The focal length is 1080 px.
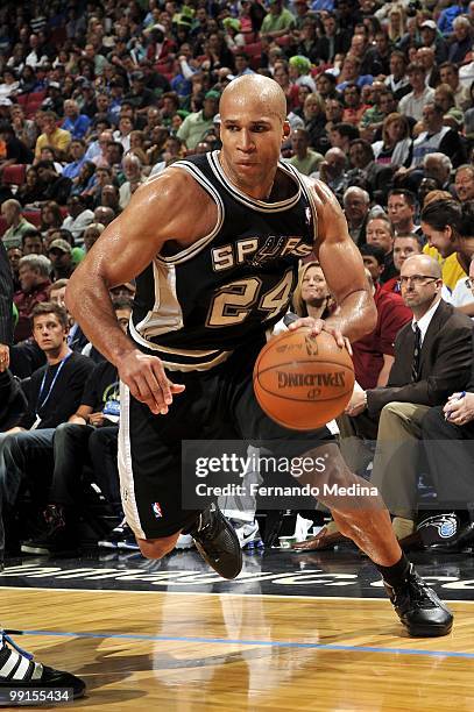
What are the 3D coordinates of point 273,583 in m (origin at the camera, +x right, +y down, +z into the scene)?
(0.17, 1.05, 5.01)

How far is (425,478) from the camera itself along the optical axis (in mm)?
5840

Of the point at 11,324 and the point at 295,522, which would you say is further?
the point at 295,522

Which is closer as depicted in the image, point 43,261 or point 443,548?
point 443,548

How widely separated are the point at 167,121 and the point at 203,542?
10.5 m

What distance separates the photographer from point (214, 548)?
423cm

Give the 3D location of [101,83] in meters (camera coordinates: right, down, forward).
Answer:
(-2.05, -4.14, 16.42)

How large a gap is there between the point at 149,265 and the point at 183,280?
0.44 feet

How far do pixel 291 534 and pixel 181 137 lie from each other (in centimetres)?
731

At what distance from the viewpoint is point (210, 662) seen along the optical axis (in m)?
3.27

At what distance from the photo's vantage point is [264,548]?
6383mm

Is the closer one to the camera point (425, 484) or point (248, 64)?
point (425, 484)

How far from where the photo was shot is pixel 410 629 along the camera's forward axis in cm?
359

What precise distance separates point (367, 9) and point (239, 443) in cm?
893

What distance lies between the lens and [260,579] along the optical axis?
16.9 ft

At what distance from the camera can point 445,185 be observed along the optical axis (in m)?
8.46

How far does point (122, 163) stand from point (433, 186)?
5685 mm

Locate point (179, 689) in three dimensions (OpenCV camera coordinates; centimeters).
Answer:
(-15, 90, 291)

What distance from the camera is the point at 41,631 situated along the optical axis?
397cm

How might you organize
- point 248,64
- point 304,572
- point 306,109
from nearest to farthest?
point 304,572 < point 306,109 < point 248,64

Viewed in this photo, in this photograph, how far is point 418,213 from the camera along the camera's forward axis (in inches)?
343

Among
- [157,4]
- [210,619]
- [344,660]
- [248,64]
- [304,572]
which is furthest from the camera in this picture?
[157,4]

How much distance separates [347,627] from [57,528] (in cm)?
341
